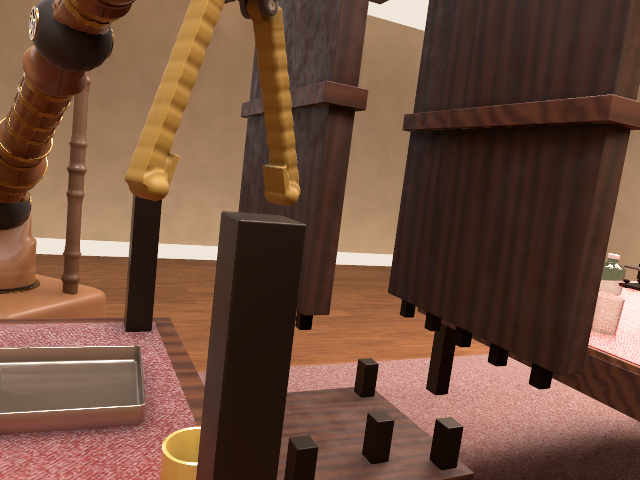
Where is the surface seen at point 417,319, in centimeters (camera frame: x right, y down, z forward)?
(82.6, 67.4, 426.2)

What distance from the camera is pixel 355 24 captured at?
0.822 meters

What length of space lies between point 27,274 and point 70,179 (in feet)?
0.938

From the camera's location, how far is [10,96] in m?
5.463

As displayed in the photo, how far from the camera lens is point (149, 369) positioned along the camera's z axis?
0.841 metres

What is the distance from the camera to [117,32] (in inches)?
228.05

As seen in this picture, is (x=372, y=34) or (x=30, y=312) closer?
(x=30, y=312)

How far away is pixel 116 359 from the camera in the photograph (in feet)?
2.781

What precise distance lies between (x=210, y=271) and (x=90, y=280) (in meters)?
1.215

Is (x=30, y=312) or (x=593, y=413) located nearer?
(x=30, y=312)

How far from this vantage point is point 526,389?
294.4cm

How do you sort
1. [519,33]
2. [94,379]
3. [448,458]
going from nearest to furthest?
[94,379] < [519,33] < [448,458]

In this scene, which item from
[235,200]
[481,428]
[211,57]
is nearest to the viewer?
[481,428]

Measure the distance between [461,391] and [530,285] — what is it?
2210 mm

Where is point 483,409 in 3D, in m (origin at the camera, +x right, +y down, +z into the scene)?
(0.845, 0.876, 2.600)

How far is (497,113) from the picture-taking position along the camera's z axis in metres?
0.841

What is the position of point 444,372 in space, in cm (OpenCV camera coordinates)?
(46.6, 49.6, 188.2)

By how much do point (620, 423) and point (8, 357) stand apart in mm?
2873

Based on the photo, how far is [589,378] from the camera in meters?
1.226

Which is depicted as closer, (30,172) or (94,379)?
(94,379)

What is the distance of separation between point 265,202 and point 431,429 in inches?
66.22

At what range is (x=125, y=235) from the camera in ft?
20.349

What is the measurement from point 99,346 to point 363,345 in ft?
8.956
